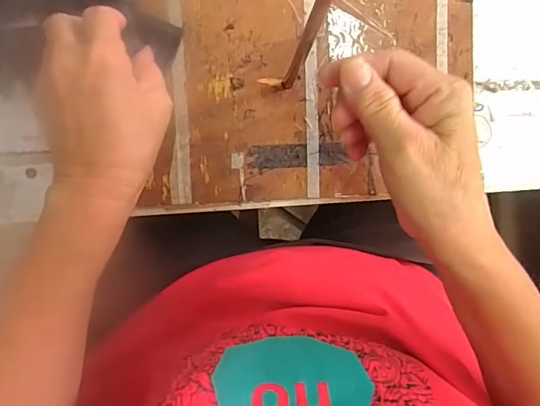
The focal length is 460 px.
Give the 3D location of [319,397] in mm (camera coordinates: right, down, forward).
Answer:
(28, 103, 259)

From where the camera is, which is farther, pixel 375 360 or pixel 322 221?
pixel 322 221

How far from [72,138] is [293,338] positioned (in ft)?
0.572

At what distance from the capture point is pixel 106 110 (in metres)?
0.269

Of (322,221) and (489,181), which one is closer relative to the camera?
(489,181)

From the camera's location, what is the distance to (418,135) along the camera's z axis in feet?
0.688

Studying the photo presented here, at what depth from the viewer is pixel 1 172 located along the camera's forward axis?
1.166 ft

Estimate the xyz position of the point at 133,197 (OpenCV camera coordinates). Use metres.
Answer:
(-0.080, -0.005, 0.287)

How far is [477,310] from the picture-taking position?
0.830 feet

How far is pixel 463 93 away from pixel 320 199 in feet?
0.549

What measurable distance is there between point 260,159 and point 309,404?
17.2 cm

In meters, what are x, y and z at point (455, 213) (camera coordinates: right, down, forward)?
(0.090, 0.005, 0.214)

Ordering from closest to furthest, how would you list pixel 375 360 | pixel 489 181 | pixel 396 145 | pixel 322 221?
pixel 396 145 < pixel 375 360 < pixel 489 181 < pixel 322 221

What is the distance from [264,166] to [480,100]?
0.628ft

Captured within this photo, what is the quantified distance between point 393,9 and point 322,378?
26.8 centimetres

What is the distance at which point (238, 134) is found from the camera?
0.348 m

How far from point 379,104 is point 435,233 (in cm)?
6.9

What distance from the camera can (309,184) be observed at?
356 mm

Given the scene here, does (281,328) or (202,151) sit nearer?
(281,328)

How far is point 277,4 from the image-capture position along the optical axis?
33.5 centimetres

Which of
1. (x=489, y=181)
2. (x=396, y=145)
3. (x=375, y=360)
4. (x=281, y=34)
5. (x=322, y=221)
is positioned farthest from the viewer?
(x=322, y=221)

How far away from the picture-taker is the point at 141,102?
0.918ft

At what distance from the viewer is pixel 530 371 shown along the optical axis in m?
0.259
